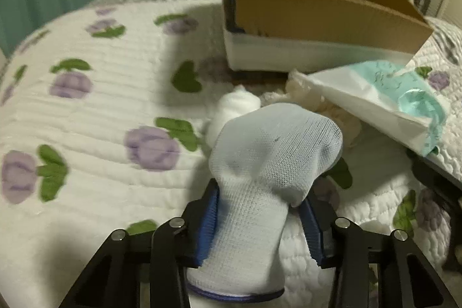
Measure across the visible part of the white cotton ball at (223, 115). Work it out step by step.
True size ≈ 4.7 cm
Edges: (206, 131), (251, 93)
Size in pixels = √((251 − 206)² + (131 − 93)²) = 59 px
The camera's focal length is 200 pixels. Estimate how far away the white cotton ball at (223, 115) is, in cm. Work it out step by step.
Depth = focal length × true size ÷ size in pixels = 200 × 4.7 ÷ 59 = 15.9 cm
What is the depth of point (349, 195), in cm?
15.2
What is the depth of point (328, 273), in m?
0.12
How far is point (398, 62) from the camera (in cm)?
18.4
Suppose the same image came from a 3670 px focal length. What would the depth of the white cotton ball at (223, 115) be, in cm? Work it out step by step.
Depth = focal length × true size ÷ size in pixels = 3670 × 4.7 ÷ 59 = 292.4 cm
